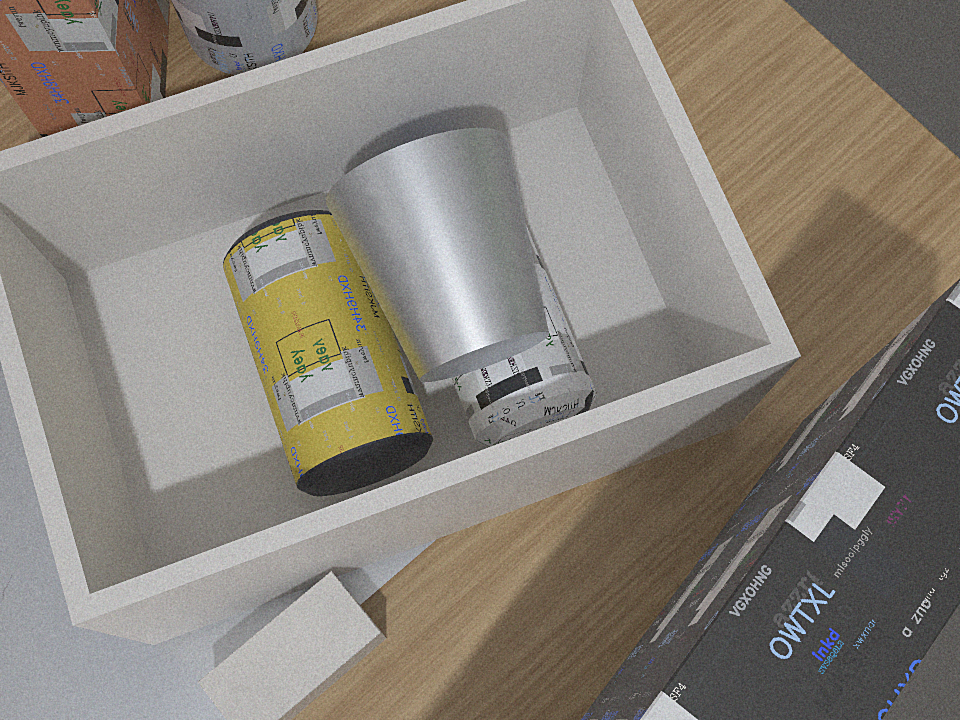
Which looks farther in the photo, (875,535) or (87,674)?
(87,674)

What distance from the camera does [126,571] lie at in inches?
20.44

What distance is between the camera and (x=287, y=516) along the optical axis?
1.890ft

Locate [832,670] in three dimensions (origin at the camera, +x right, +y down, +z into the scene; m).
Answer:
(0.106, 0.094, 0.361)

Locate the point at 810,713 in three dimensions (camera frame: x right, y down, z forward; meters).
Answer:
(0.099, 0.106, 0.357)

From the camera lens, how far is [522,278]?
0.491 metres

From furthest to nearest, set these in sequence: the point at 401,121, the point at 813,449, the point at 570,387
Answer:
the point at 401,121 > the point at 570,387 > the point at 813,449

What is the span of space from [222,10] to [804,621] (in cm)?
40.0

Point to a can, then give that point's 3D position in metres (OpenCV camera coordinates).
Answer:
[325,355], at (-0.069, -0.002, 0.531)

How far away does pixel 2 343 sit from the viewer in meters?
0.478

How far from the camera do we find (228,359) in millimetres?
599

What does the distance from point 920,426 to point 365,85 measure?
0.950 ft

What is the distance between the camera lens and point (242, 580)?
0.488 meters

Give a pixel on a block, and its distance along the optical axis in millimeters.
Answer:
(294, 656), 522 millimeters

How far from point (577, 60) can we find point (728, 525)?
0.783 ft

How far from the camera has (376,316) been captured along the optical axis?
551 mm

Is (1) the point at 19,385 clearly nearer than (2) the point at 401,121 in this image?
Yes

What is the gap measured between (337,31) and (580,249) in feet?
0.603

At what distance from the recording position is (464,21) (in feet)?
1.715
